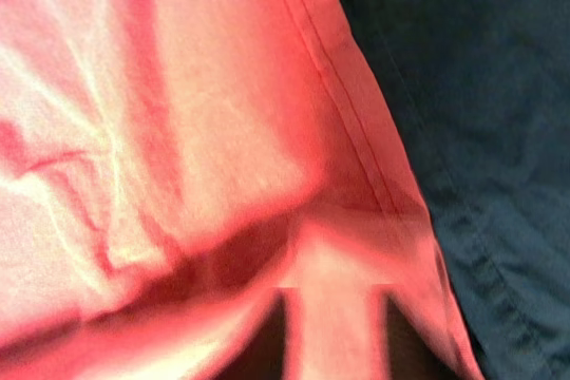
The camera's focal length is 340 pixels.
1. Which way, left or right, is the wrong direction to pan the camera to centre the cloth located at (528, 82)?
left
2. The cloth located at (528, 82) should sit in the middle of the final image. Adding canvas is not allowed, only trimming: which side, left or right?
left
